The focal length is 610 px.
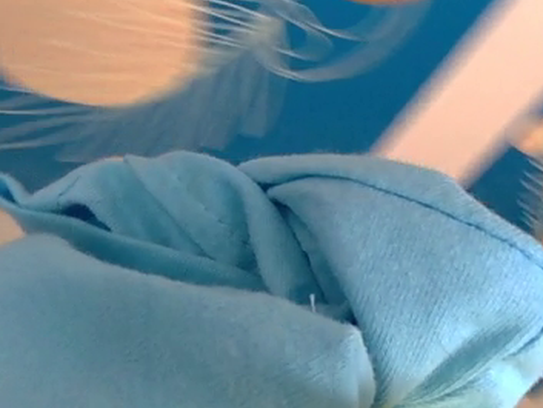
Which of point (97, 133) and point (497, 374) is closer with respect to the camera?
point (497, 374)

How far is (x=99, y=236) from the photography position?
94mm

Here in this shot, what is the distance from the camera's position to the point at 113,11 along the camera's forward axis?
1.604ft

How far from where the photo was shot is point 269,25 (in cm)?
51.4

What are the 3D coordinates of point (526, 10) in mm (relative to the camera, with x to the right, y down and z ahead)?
(233, -177, 535)

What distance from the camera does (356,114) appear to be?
1.949 feet

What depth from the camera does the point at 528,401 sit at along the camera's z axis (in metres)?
0.85

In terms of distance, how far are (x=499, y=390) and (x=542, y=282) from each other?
0.02 metres

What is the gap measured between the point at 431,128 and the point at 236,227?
0.56 meters

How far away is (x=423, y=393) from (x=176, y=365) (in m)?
0.04

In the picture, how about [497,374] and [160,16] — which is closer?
[497,374]

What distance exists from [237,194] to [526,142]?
637 millimetres

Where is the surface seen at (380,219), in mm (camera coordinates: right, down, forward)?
(15, 2, 84)

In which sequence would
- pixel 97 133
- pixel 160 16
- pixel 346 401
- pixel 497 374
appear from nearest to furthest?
pixel 346 401, pixel 497 374, pixel 160 16, pixel 97 133

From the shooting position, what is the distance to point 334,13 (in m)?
0.51

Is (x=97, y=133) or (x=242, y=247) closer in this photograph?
(x=242, y=247)

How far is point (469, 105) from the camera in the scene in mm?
607

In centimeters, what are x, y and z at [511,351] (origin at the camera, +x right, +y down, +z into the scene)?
(3.5, 2.2, 8.5)

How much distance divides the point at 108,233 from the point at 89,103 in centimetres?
47.7

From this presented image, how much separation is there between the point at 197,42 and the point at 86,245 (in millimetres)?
446

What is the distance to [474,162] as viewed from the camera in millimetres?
668

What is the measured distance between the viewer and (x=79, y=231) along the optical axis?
9.5cm

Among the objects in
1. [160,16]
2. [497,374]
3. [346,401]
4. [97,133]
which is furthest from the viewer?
[97,133]
